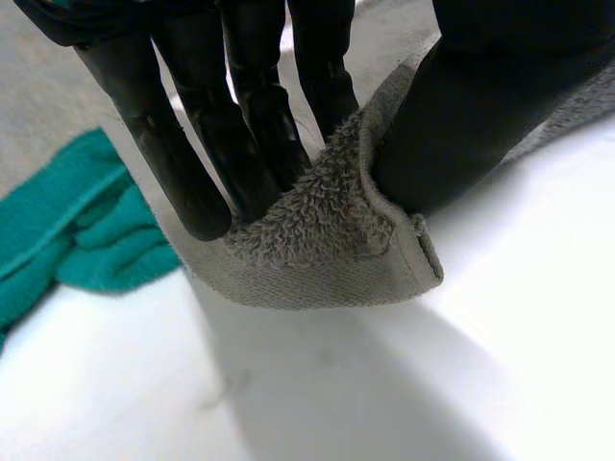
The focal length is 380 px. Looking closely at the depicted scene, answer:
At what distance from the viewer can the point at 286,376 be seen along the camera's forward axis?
16.2 centimetres

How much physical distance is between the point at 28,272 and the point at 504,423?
1.034 feet

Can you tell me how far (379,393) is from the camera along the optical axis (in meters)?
0.143

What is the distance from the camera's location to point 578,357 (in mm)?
129

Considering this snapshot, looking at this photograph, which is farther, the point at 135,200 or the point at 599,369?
the point at 135,200

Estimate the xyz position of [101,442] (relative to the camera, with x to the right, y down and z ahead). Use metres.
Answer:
(-0.096, 0.097, 0.174)

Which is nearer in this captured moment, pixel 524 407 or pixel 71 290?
pixel 524 407

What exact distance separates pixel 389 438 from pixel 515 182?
0.135m

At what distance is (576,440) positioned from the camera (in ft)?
0.376

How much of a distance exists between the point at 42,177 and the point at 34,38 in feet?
1.136

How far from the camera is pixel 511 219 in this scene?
0.174 meters

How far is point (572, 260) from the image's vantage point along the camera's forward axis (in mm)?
152

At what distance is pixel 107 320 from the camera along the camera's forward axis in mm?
237

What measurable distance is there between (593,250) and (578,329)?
3.7cm

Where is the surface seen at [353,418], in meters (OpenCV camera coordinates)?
(0.017, 0.069, 0.141)

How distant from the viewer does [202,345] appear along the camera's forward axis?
7.57 inches

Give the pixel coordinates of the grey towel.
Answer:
(328, 239)

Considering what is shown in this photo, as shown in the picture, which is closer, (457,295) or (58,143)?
(457,295)
